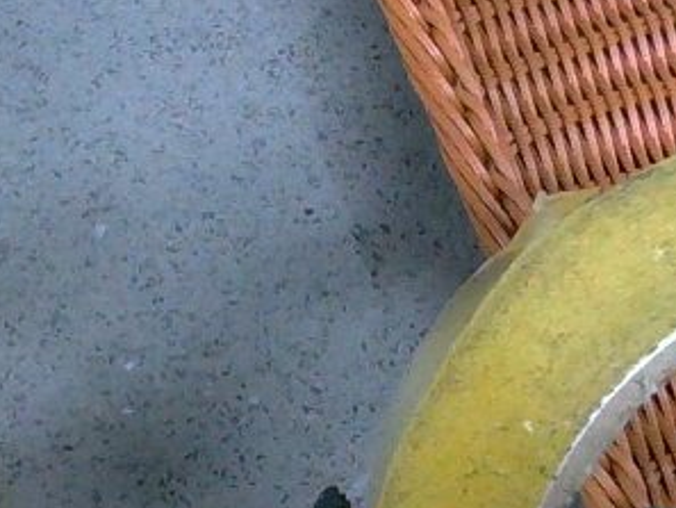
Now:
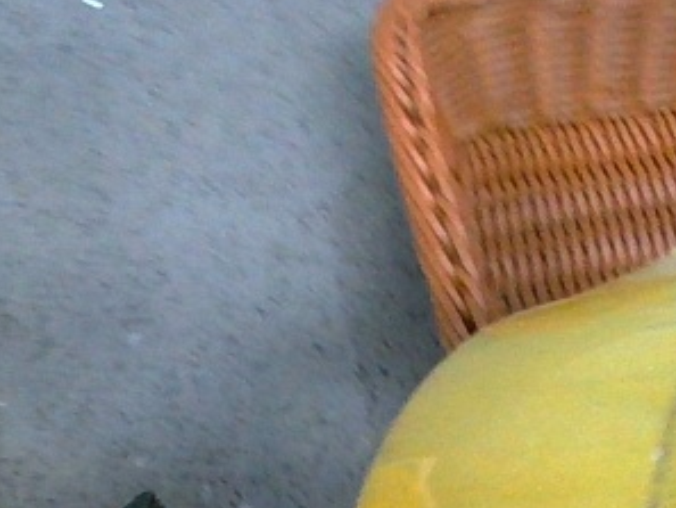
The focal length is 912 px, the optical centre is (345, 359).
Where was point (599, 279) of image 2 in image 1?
[611, 91]
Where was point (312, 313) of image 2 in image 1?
[295, 173]
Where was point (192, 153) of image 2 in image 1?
[131, 9]
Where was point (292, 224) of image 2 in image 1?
[257, 75]
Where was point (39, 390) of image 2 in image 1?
[3, 302]
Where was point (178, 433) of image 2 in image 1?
[166, 328]
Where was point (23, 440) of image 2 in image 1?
out of view
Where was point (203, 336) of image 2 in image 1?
[177, 215]
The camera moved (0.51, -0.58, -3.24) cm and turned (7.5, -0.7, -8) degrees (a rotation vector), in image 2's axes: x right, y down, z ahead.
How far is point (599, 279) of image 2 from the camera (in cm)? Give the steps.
Same point in image 1: (611, 91)
Lens distortion: small
Corrected for the turn = (611, 91) rotated by (-7.5, 0.7, 8) degrees = (642, 254)
Parallax in x = 642 - 599 = 43 px
Pixels from centre = 642 - 345 = 297 px
Depth = (focal length · move right - pixels from centre · move ahead) / parallax = (912 · 0.51 - 297 · (-3.24)) / 43 = (465.12 - (-962.28)) / 43 = 1427.4 / 43 = 33.2 cm
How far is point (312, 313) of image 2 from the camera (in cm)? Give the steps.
Same point in image 1: (295, 173)
Lens distortion: small
Corrected for the turn = (295, 173) rotated by (-7.5, 0.7, 8) degrees = (325, 290)
Parallax in y = 290 - 313 = -23 px
Pixels from centre = 290 - 359 = -69 px
Depth = (focal length · move down - pixels from centre · move ahead) / parallax = (912 · (-0.58) - (-69) · (-3.24)) / (-23) = (-528.96 - 223.56) / (-23) = -752.52 / (-23) = 32.7 cm
